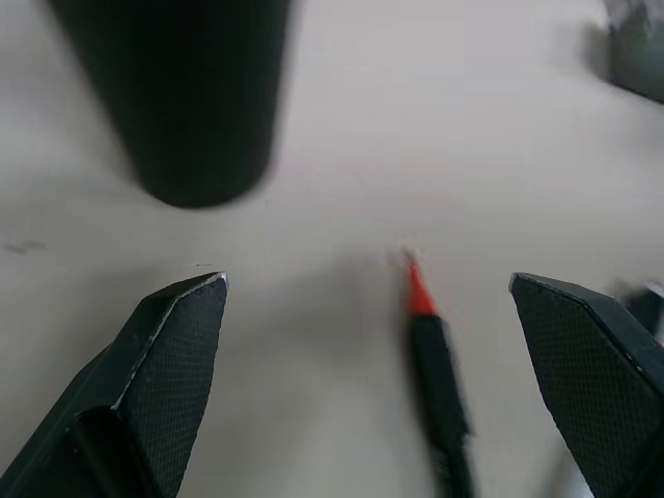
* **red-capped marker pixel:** (435, 362)
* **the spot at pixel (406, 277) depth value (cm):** 16
